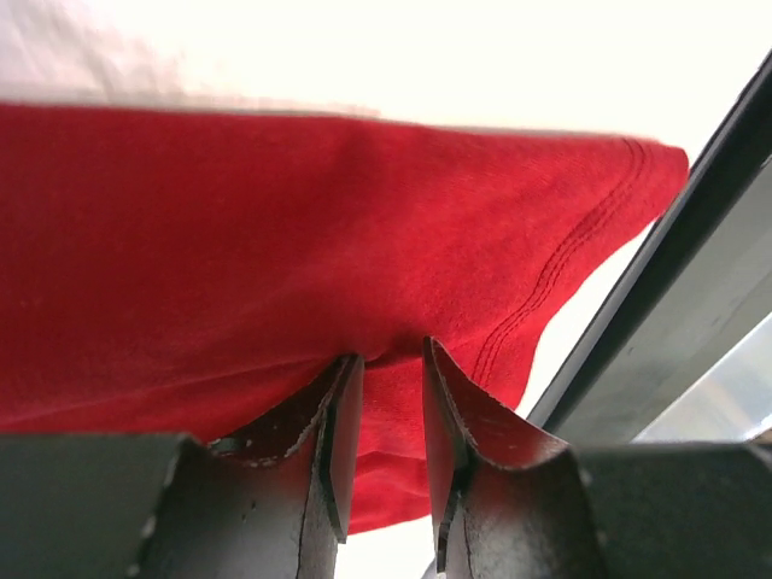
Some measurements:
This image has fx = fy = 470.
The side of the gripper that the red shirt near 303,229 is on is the left.
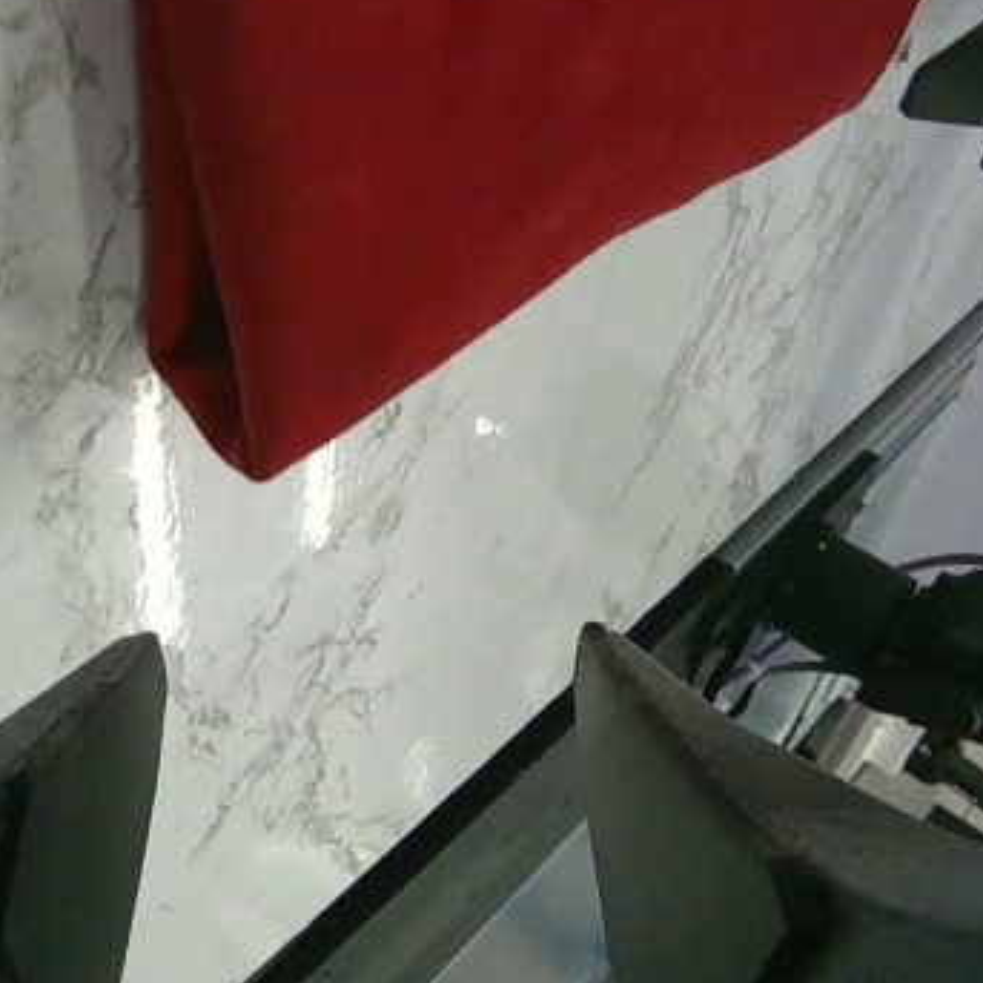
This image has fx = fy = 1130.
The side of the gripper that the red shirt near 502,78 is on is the right.
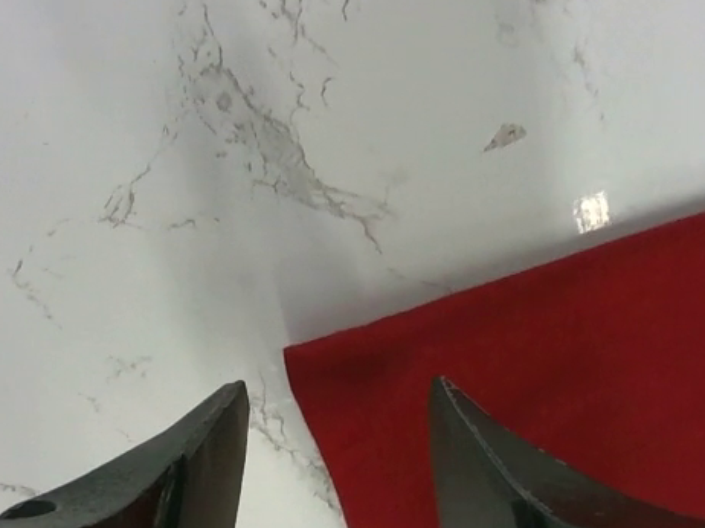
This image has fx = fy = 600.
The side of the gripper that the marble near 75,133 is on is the left.
